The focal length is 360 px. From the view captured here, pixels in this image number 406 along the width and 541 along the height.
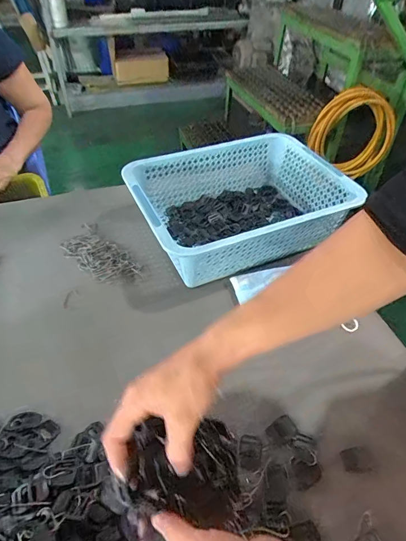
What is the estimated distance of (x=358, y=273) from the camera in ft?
0.97

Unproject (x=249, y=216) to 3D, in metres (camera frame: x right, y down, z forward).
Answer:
(0.102, -0.119, 0.784)

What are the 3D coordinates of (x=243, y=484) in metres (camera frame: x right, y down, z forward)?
(0.047, 0.252, 0.417)

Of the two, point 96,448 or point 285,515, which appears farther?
point 96,448

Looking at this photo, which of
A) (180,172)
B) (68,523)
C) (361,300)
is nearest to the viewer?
(361,300)

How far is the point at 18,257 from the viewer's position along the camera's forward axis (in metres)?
0.68

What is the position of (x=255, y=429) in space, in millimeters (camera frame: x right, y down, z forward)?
(68, 206, 461)

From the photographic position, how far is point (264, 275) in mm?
624

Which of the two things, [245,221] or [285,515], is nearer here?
[285,515]

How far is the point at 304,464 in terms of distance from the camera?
43.5cm

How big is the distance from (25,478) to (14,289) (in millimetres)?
311

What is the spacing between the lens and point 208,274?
62.3cm

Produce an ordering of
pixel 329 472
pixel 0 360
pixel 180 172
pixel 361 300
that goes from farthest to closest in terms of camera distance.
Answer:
pixel 180 172 → pixel 0 360 → pixel 329 472 → pixel 361 300

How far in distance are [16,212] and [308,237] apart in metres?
0.63

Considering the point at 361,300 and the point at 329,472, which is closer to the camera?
the point at 361,300

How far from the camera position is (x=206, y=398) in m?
0.28

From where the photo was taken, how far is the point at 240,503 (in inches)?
15.76

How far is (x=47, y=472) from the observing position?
1.356ft

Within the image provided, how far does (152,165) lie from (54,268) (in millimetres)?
278

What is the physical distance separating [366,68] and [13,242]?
1.48 metres

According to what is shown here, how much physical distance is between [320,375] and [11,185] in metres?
0.81

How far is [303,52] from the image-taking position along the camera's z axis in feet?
7.91

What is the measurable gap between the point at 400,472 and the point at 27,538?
0.41m
